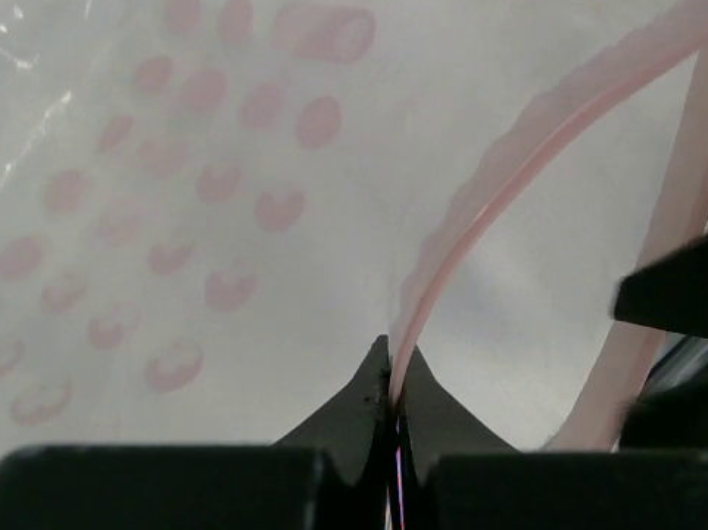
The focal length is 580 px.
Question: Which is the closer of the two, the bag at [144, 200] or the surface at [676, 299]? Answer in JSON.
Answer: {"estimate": "surface at [676, 299]"}

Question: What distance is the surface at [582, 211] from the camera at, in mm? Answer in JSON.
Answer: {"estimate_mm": 367}

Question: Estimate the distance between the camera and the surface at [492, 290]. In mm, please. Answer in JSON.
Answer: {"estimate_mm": 354}

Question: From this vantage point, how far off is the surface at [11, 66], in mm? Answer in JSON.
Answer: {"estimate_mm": 333}

